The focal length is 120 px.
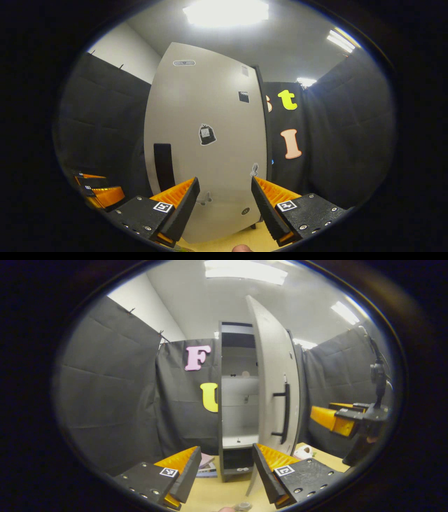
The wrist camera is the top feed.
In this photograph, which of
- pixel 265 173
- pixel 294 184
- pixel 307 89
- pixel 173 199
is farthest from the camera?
pixel 307 89

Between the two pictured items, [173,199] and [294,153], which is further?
[294,153]

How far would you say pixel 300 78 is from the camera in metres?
1.581

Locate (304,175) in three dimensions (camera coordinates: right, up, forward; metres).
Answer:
(0.704, -0.464, 0.713)

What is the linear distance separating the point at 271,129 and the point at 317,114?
20.35 inches

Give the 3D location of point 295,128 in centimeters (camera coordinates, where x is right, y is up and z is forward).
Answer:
(65.2, 0.8, 88.6)

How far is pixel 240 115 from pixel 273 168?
701mm

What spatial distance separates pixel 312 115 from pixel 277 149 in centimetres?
56.0

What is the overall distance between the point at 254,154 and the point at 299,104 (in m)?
1.023

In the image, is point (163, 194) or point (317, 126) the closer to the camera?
point (163, 194)

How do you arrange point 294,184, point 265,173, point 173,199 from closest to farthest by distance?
point 173,199 → point 265,173 → point 294,184

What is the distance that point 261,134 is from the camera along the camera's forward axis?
0.362 m

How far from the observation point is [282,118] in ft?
3.113

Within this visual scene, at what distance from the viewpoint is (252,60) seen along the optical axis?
60.38 inches

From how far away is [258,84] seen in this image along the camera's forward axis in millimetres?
408

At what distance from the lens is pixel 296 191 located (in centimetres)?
67.2

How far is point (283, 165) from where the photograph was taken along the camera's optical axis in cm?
77.5

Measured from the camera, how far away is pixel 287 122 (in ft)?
3.029

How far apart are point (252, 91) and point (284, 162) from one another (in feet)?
2.401

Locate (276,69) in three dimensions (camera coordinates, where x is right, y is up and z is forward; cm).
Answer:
(92.3, 119.2, 156.3)

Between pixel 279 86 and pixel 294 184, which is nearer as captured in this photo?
pixel 294 184

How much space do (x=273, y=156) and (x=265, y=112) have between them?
0.590 meters

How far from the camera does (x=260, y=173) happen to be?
33.3 cm
